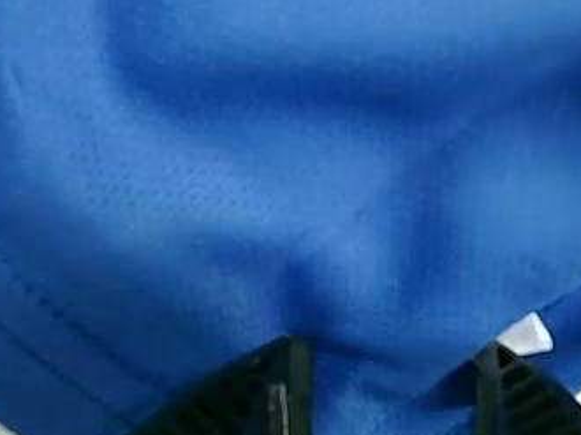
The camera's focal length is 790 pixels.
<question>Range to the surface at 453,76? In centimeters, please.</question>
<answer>11.6 centimeters.</answer>
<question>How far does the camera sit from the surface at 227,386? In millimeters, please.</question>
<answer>114 millimeters.</answer>
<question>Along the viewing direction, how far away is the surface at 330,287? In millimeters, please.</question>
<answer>124 millimeters.</answer>
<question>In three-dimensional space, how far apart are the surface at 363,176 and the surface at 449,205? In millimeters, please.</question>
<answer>14 millimeters.</answer>
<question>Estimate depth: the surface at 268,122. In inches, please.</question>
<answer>4.8 inches.</answer>
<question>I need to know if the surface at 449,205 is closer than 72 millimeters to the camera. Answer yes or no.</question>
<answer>No.</answer>
